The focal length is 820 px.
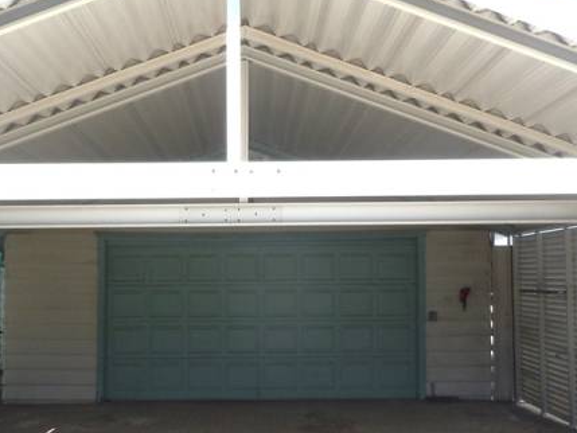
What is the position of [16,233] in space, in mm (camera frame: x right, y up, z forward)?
(-3582, -221, 10649)

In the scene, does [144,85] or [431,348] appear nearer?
[144,85]

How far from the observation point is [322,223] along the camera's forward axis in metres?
6.24

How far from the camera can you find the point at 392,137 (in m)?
8.84

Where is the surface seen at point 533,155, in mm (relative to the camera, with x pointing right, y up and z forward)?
(2277, 566, 7766)

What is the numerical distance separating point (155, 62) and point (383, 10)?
220 centimetres

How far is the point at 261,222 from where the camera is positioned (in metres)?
6.03

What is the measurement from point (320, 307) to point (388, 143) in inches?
109

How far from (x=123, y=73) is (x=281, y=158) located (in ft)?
11.8

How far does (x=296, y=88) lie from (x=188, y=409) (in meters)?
4.48

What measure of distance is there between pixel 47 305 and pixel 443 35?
6.87 meters

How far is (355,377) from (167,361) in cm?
252

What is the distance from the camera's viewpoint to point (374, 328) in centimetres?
1092

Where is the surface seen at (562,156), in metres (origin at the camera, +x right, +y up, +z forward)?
(2.46, 0.53, 7.51)

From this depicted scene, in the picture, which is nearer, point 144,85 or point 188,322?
point 144,85

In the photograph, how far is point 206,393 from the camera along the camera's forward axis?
10811 millimetres

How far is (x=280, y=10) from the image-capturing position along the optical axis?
6.26m

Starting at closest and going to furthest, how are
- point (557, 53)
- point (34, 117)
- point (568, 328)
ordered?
1. point (557, 53)
2. point (34, 117)
3. point (568, 328)

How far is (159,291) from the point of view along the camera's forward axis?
10.9 m

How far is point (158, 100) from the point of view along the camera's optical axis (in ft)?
25.8

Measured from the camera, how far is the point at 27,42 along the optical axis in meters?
5.68

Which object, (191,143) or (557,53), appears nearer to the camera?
(557,53)

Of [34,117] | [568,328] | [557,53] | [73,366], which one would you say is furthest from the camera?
[73,366]
